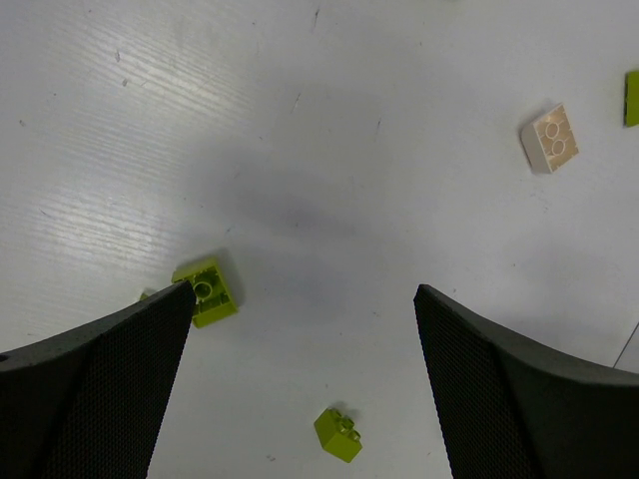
If the end effector travels 40 cm straight along where it's pointed, does it stop short of the small dark green lego at <635, 115>?
Answer: no
Do we move right or left to line up with the small dark green lego at <635, 115>? Answer in a sentence.
Answer: That's right.
Left or right: where is the yellow-green lego at <337, 436> relative to the jaws? Tell me briefly.
Answer: Right, that's it.
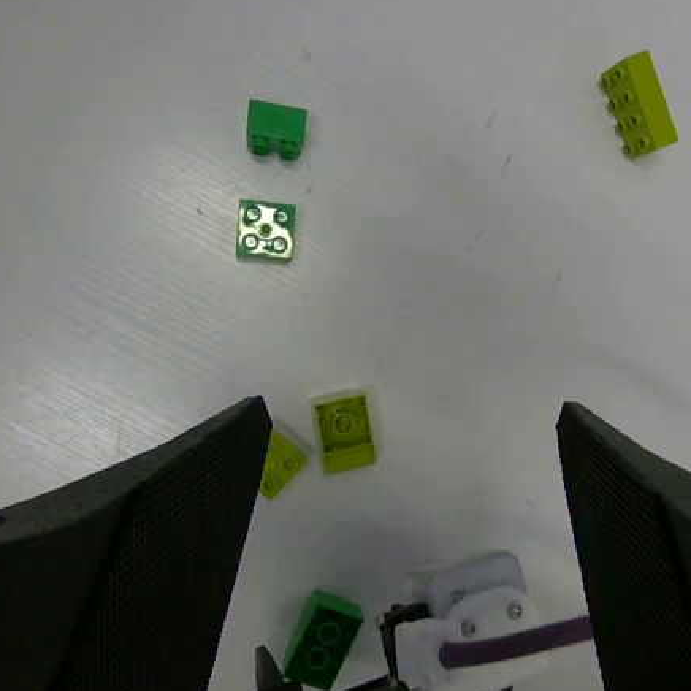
If the end effector travels 10 cm straight along where it's pointed, does it stop short of the yellow-green lego at <639, 110>?
Answer: yes
Do we move right or left to line up with the yellow-green lego at <639, 110>? Answer in a sentence.
Answer: That's right.
Left or right: where is the dark green lego at <322, 639> relative to the jaws? Tell me briefly.
Answer: Left, that's it.
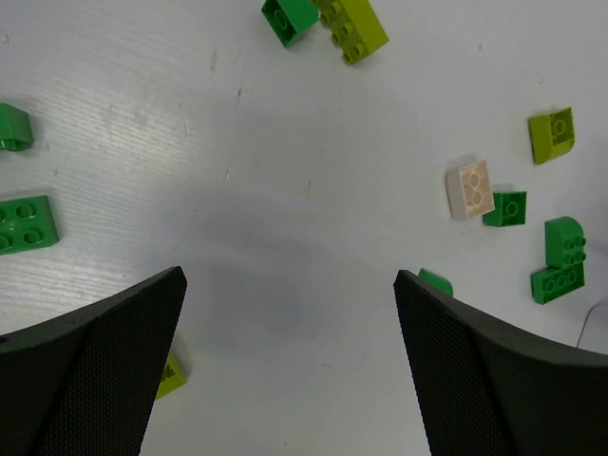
If the end effector travels 12 cm straight along where it's pointed, does it stop short of the yellow-green brick at <357, 30>?
Answer: yes
Do we move right or left to line up with the yellow-green brick at <357, 30>? Answer in a sentence.
Answer: That's right.
Left or right: where is the green brick at <28, 228> relative to the jaws? Tell me briefly.
Answer: Left, that's it.
